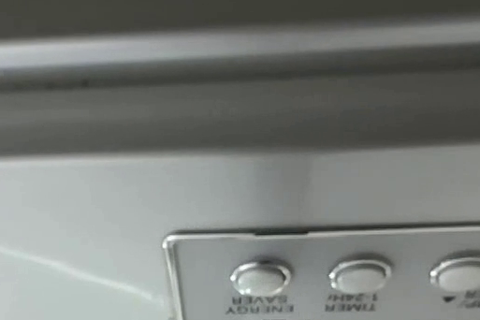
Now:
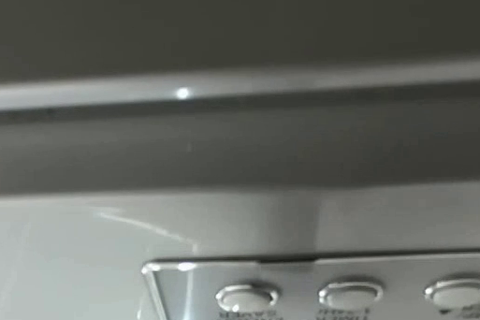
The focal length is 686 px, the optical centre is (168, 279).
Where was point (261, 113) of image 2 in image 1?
[281, 82]
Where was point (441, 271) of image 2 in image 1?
[446, 248]
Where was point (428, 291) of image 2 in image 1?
[433, 272]
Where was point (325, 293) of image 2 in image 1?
[335, 274]
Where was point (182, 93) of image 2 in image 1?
[212, 50]
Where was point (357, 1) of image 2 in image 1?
out of view
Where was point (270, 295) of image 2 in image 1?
[284, 275]
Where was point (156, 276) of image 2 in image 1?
[176, 251]
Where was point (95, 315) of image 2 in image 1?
[111, 300]
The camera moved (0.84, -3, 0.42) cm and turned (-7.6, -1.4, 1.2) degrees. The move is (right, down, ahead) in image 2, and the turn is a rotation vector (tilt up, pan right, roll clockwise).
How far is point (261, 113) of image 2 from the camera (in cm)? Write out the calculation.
In image 1: (281, 82)
Lens distortion: small
With the camera's turn undone = (281, 82) rotated by (7.6, 1.4, -1.2) degrees = (299, -25)
Parallax in y = -25 − 113 = -138 px
Pixels from centre = -25 − 279 = -304 px
Depth = (focal length × move down − pixels from centre × move ahead) / parallax = (686 × (-3) − (-304) × 0.42) / (-138) = (-2058 − (-127.68)) / (-138) = -1930.32 / (-138) = 14.0 cm
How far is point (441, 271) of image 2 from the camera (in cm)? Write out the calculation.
In image 1: (446, 248)
Lens distortion: small
With the camera's turn undone = (446, 248) rotated by (7.6, 1.4, -1.2) degrees = (469, 149)
Parallax in y = 149 − 271 = -122 px
Pixels from centre = 149 − 279 = -130 px
Depth = (focal length × move down − pixels from centre × move ahead) / parallax = (686 × (-3) − (-130) × 0.42) / (-122) = (-2058 − (-54.6)) / (-122) = -2003.4 / (-122) = 16.4 cm
